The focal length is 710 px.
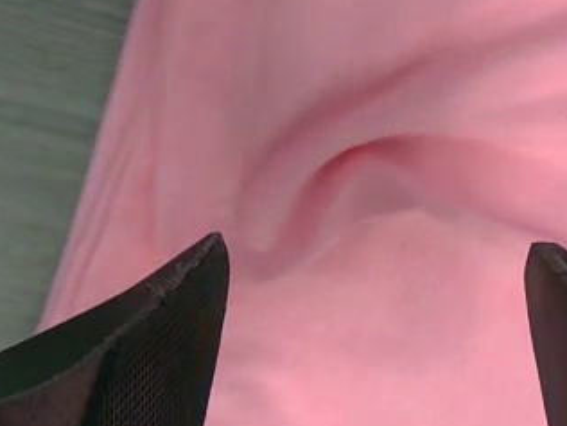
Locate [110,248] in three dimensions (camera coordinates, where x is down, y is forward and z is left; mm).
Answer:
(9, 189, 43)

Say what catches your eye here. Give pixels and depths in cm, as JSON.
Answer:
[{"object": "pink cloth", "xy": [540, 94], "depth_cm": 18.6}]

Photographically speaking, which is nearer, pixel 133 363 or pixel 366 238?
pixel 133 363

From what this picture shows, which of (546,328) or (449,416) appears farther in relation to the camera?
(449,416)

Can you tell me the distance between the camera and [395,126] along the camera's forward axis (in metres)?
0.18

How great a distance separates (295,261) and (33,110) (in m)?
0.07

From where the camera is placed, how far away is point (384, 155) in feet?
0.61

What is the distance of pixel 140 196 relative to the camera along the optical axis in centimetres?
18.6

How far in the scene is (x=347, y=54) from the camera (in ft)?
0.59

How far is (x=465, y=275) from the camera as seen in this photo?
198 mm

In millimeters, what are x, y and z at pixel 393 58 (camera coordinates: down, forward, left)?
(-40, 180, -29)

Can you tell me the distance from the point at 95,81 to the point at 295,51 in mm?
49

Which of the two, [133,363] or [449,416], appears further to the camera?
[449,416]

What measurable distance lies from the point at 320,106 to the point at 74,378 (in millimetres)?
115

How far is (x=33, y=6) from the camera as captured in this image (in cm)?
17.3

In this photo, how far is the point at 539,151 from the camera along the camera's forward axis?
0.19 m

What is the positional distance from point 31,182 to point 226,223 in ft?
0.16

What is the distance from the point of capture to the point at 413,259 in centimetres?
19.6
